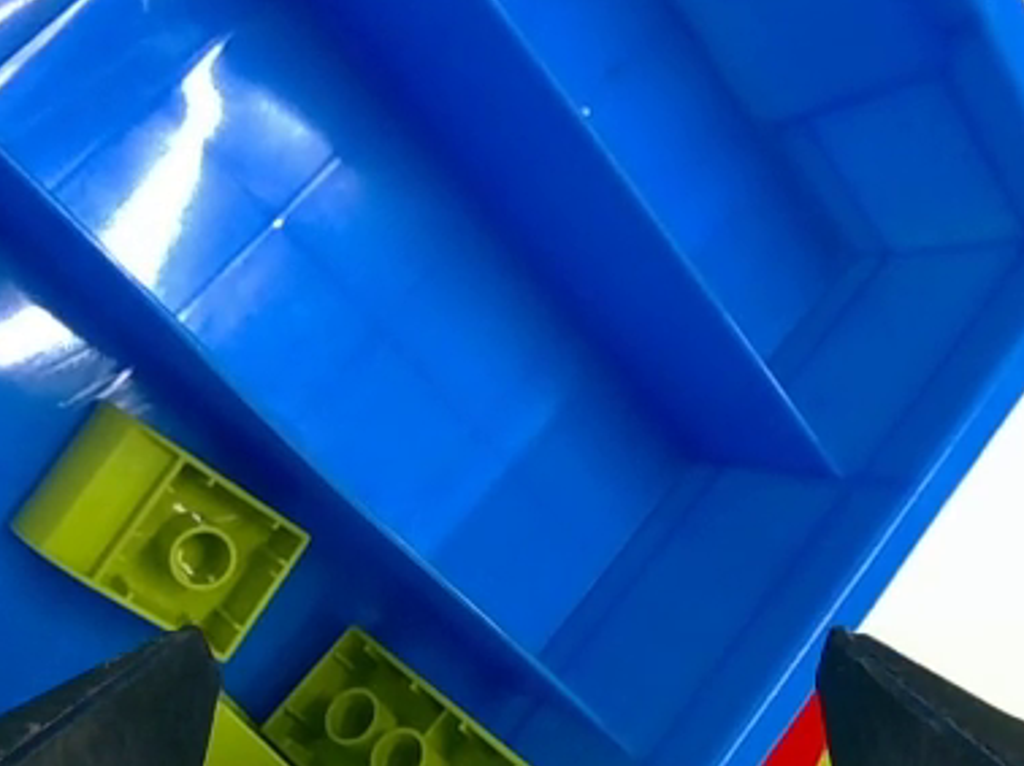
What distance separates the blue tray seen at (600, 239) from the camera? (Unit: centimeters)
About 23.3 centimeters
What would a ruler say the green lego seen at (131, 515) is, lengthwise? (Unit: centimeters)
About 4.9 centimeters
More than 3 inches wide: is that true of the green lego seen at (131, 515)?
No
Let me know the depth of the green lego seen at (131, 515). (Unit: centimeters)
About 20.6 centimeters
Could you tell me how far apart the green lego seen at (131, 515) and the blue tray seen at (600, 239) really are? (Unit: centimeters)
About 11.4 centimeters
